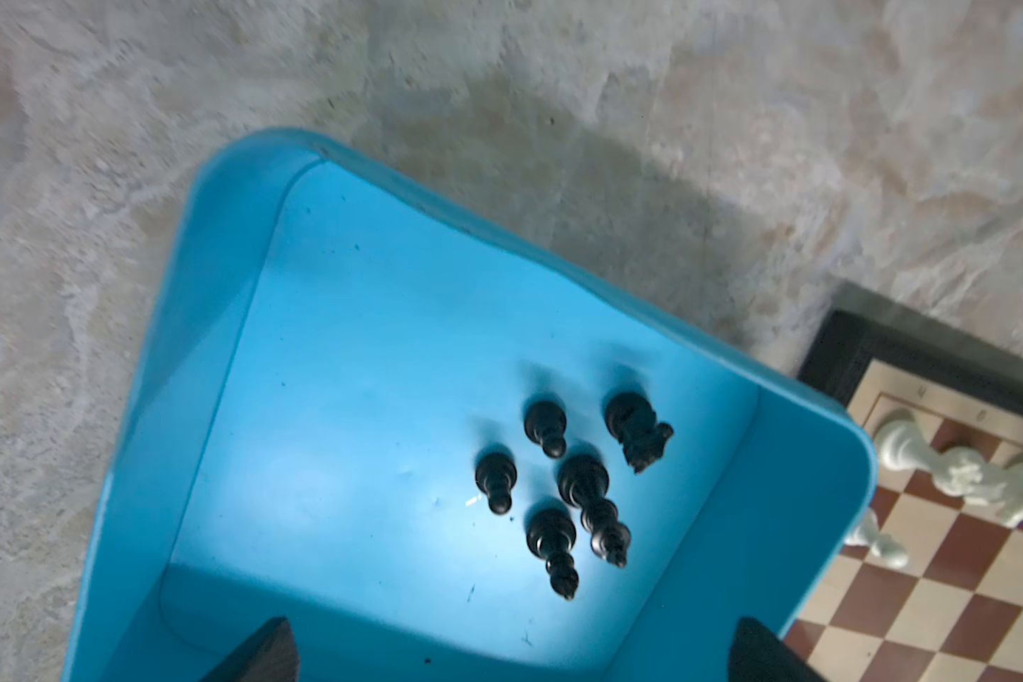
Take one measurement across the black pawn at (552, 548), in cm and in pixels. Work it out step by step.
True size ≈ 3.0 cm
Edge pixels: (550, 508), (554, 589)
Apparent size = √((554 - 550)² + (589 - 508)²) = 81 px
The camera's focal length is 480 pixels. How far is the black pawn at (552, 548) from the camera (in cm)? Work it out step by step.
Depth = focal length · true size / apparent size = 480 · 3.0 / 81 = 17.8 cm
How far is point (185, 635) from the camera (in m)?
0.183
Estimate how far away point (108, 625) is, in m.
0.137
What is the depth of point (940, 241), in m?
0.178
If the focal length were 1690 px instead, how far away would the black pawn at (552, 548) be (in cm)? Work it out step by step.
Depth = focal length · true size / apparent size = 1690 · 3.0 / 81 = 62.6 cm
